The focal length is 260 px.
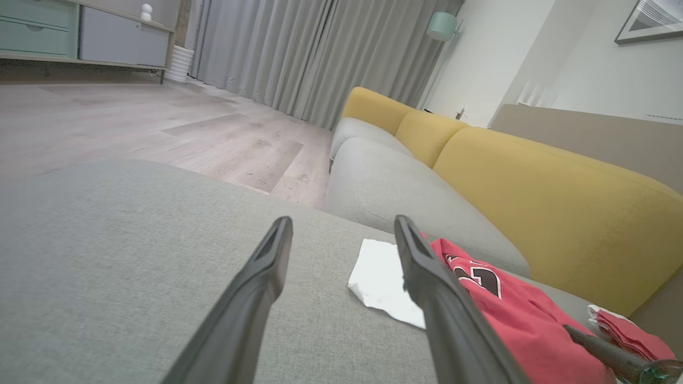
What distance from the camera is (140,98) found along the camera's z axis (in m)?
1.802

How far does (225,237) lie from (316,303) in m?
0.123

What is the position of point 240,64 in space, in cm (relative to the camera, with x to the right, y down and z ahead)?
(-129.6, -178.1, 330.2)

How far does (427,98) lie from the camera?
3.196 m

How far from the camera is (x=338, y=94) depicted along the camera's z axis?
3457 millimetres

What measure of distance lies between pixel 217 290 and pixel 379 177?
686 mm

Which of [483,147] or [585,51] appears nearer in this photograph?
[483,147]

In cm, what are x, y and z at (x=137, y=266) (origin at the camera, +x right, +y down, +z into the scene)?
(-17.0, 5.2, 21.2)

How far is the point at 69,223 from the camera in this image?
0.230 meters

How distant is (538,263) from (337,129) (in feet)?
6.039

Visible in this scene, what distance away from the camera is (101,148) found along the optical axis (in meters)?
1.059

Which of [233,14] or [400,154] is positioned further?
[233,14]

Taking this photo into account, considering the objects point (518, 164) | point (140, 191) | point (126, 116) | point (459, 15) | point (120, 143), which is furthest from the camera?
point (459, 15)

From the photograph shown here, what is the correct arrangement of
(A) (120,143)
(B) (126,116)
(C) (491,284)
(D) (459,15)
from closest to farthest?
1. (C) (491,284)
2. (A) (120,143)
3. (B) (126,116)
4. (D) (459,15)

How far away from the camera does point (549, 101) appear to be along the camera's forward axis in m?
1.644

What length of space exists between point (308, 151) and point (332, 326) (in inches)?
81.67

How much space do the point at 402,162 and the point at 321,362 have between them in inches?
42.12

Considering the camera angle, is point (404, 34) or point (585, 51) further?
point (404, 34)

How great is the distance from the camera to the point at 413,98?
348.3 centimetres

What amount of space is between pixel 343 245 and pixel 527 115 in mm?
1637

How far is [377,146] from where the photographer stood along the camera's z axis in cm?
139.9

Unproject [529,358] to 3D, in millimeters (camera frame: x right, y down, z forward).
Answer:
(153, 127, 207)

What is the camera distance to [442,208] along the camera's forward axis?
76.9cm
